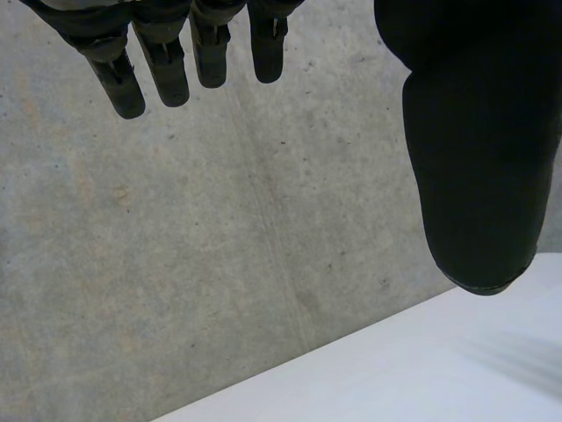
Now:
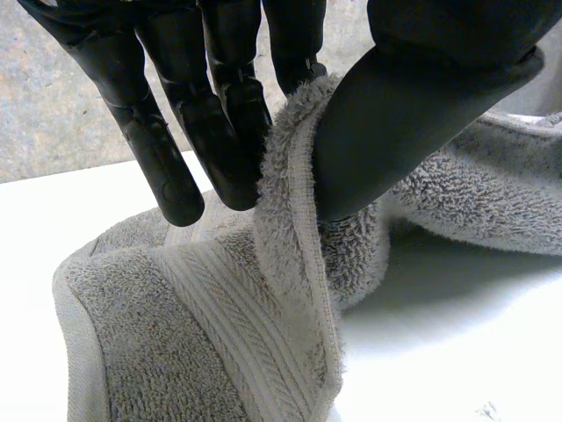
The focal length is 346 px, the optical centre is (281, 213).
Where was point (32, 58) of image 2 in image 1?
[150, 309]
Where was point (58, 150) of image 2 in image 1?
[170, 388]
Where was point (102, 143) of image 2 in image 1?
[209, 372]
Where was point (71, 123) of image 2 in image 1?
[181, 359]
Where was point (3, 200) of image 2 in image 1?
out of view
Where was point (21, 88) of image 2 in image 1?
[140, 337]
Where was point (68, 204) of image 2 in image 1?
out of view
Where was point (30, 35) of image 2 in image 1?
[148, 290]
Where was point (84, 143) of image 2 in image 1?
[193, 375]
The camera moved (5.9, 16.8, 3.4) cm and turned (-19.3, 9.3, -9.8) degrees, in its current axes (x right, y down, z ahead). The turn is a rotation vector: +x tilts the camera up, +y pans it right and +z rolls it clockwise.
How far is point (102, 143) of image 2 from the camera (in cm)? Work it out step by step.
In image 1: (209, 372)
Lens distortion: small
With the camera's turn undone = (209, 372) rotated by (19.3, -9.3, 9.8) degrees = (141, 232)
Shift in y = 232 - 143 = 89 px
Pixels from centre = 232 - 213 = 19 px
Depth = (focal length · move down - pixels from centre · move ahead) / shift = (346 · 16.8 - 19 · 3.4) / 89 = (5812.8 - 64.6) / 89 = 5748.2 / 89 = 64.6 cm
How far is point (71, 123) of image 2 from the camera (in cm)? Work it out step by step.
In image 1: (181, 359)
Lens distortion: small
With the camera's turn undone = (181, 359) rotated by (19.3, -9.3, 9.8) degrees = (112, 217)
Shift in y = 217 - 123 = 94 px
Pixels from centre = 217 - 213 = 4 px
Depth = (focal length · move down - pixels from centre · move ahead) / shift = (346 · 16.8 - 4 · 3.4) / 94 = (5812.8 - 13.6) / 94 = 5799.2 / 94 = 61.7 cm
